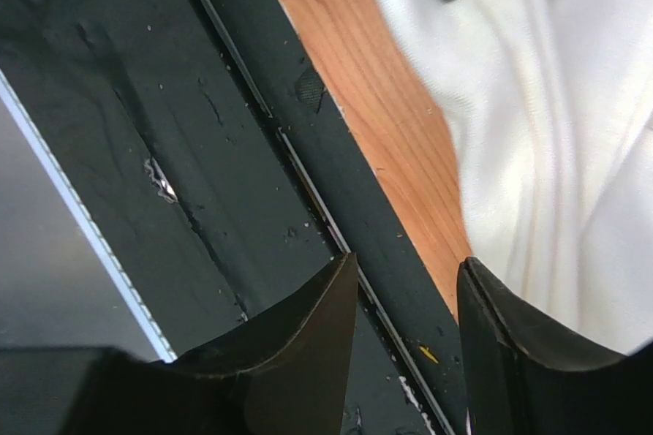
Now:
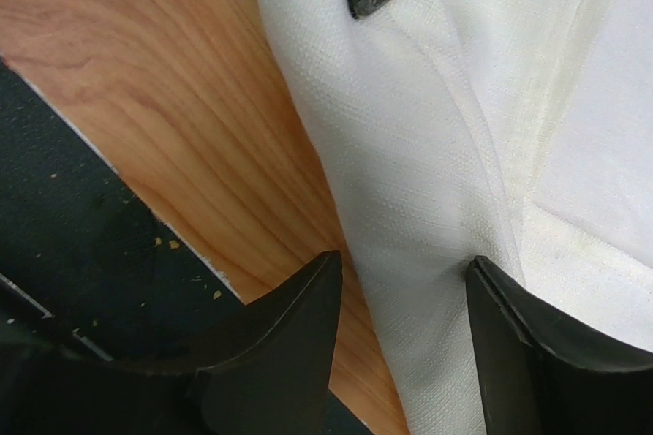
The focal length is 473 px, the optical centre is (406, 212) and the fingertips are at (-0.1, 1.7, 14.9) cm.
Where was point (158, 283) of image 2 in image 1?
[321, 114]
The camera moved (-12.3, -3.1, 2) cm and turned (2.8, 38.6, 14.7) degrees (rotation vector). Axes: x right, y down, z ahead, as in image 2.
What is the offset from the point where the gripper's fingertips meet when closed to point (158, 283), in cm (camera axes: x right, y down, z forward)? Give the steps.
In image 1: (321, 114)
Lens distortion: small
With the camera's turn undone = (321, 114) rotated by (-2.8, -38.6, -14.7) degrees = (-164, 188)
Disparity in x = -164 - 158 = -322 px
Pixels from centre = -164 - 406 = -570 px
Depth = (focal length · move right - pixels from centre · move ahead) / disparity = (473 · (-12.3) - (-570) · 2) / (-322) = (-5817.9 - (-1140)) / (-322) = -4677.9 / (-322) = 14.5 cm
Right of the camera = (x - centre x) · depth / focal length = (158 - 406) · 14.5 / 473 = -7.6 cm
Down from the camera = (y - centre y) · depth / focal length = (283 - 212) · 14.5 / 473 = 2.2 cm
From the fingertips = (right, down, depth) - fingertips = (-7.6, 2.2, 14.5) - (-0.1, 1.7, 14.9) = (-7.5, 0.5, -0.4) cm
Between the fingers? no
